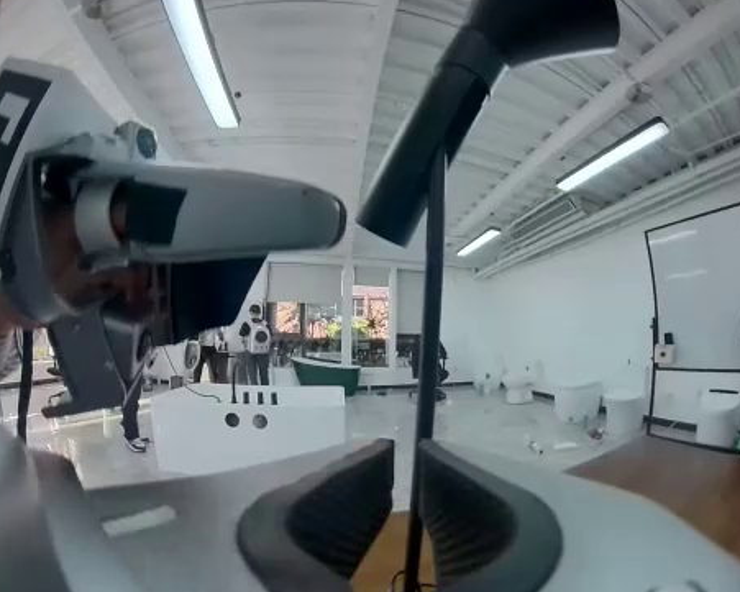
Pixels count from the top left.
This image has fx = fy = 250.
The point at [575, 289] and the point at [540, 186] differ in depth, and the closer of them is the point at [540, 186].
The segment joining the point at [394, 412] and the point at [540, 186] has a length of 12 feet.
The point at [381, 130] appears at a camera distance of 7 feet.
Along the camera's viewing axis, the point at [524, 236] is 11 feet out.
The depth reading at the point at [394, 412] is 11 feet.
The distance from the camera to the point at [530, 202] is 9 feet.
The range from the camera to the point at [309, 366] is 13 feet.
